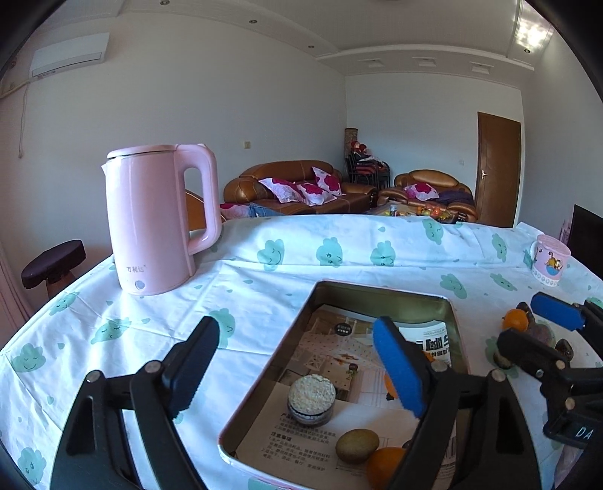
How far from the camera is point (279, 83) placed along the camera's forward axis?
8.265 ft

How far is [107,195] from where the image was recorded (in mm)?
242

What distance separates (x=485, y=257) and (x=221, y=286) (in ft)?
1.590

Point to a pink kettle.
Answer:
[158, 217]

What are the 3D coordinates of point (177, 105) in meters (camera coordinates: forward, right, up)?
(1.665, -1.145, 1.481)

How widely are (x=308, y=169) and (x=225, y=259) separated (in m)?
2.920

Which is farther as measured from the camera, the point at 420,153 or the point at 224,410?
the point at 420,153

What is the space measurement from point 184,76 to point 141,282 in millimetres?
2437

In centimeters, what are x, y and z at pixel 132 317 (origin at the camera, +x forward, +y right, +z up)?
(24.3, -21.4, -7.9)

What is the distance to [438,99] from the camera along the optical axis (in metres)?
2.733

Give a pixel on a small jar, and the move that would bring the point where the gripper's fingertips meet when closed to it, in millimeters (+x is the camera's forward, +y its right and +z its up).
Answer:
(312, 398), offset (4, 12, -59)

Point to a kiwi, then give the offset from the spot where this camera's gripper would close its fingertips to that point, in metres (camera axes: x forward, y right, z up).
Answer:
(357, 445), offset (-0.027, 0.039, -0.081)

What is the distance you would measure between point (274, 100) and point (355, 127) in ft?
6.693

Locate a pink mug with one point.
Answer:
[549,260]

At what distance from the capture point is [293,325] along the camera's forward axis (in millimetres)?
183

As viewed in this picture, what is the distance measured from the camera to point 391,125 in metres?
3.466

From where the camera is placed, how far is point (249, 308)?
0.274m

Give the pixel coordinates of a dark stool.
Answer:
[53,264]

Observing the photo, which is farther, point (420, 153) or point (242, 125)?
point (420, 153)

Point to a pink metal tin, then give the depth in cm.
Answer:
(381, 296), 23.2 cm

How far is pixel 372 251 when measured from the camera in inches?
14.79

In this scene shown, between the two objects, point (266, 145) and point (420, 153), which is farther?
point (420, 153)

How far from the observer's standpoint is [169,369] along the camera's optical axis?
0.066m
